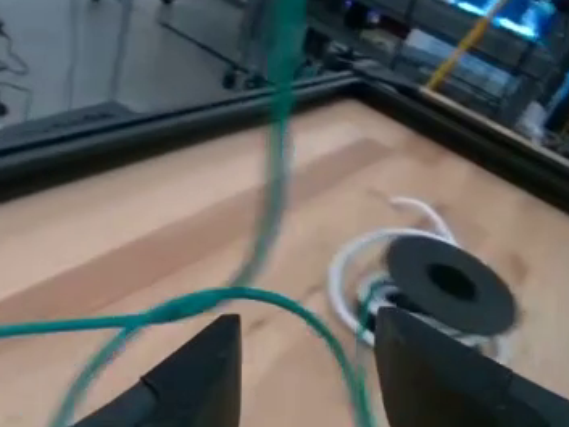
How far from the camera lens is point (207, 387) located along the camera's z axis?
71mm

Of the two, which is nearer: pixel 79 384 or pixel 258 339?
pixel 79 384

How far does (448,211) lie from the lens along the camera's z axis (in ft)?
1.285

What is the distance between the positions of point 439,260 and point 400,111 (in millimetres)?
295

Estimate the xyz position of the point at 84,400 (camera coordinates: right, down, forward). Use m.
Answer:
(-0.067, 0.062, 0.167)

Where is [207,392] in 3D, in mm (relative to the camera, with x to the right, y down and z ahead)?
(-11, 25, 71)

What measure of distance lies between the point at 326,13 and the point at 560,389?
2.522 m

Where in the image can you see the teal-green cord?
(221,297)

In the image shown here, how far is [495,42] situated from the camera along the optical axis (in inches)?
70.17

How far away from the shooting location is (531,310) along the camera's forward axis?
1.029 ft

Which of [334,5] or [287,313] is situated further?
[334,5]

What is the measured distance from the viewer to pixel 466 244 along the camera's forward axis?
0.359m

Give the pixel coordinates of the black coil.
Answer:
(439,281)

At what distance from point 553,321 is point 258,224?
0.184 m

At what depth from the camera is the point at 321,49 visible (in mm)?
2966

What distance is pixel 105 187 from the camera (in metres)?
0.270

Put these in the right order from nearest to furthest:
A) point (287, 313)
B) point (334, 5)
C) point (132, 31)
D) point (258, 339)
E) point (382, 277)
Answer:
point (258, 339) → point (287, 313) → point (382, 277) → point (334, 5) → point (132, 31)

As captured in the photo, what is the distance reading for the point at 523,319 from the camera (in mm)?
302

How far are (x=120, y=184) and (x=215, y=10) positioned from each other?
360.8 centimetres
